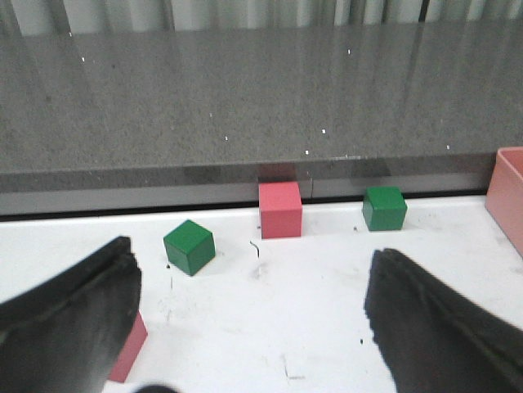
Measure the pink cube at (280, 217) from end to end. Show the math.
True size ≈ 7.9 cm
Opposite edges: (279, 183), (282, 237)
Apparent size = √((282 − 279)² + (237 − 183)²) = 54 px
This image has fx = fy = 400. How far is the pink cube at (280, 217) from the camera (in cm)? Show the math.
Depth = focal length × true size ÷ apparent size = 400 × 7.9 ÷ 54 = 58.5 cm
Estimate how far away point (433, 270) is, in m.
0.540
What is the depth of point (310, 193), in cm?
63.7
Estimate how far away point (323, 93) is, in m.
0.753
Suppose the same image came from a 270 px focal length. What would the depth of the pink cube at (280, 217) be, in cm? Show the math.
Depth = focal length × true size ÷ apparent size = 270 × 7.9 ÷ 54 = 39.5 cm
